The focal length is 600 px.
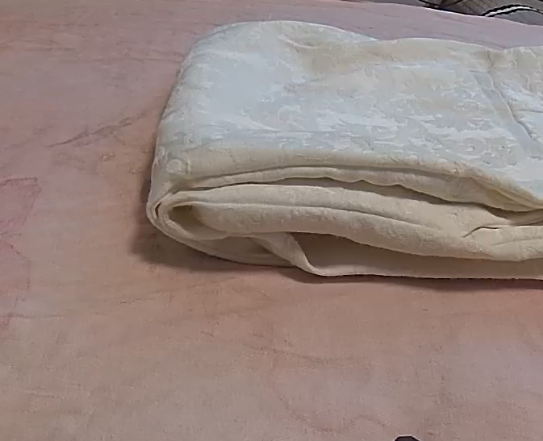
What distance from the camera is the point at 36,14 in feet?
1.74

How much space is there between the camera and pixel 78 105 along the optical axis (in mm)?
329

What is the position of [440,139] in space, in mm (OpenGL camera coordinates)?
(79, 39, -272)

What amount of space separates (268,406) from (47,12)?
19.87 inches

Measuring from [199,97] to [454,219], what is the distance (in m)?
0.12

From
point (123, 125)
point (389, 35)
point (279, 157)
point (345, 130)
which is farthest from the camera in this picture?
point (389, 35)

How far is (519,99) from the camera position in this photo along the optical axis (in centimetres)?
32.2

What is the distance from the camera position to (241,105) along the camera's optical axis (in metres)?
0.27

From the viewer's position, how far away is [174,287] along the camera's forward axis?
19.4cm

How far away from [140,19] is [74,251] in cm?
36.6

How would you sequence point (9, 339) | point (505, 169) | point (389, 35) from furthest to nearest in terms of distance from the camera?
point (389, 35) → point (505, 169) → point (9, 339)

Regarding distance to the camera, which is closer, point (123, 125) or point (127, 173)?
point (127, 173)

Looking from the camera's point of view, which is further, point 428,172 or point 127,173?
point 127,173

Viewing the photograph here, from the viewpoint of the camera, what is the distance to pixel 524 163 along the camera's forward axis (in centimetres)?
24.6

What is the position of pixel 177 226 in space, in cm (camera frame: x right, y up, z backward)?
(-3.1, -0.2, -19.7)

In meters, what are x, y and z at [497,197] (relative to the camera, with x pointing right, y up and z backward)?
(0.083, 0.010, -0.210)

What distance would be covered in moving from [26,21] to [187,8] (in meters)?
0.15

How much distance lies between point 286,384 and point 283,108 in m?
0.15

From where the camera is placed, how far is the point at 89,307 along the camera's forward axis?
183 millimetres

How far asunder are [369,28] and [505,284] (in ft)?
1.30

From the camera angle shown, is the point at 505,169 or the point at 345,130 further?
the point at 345,130

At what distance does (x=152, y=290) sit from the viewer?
0.19 metres

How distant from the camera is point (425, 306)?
0.651ft
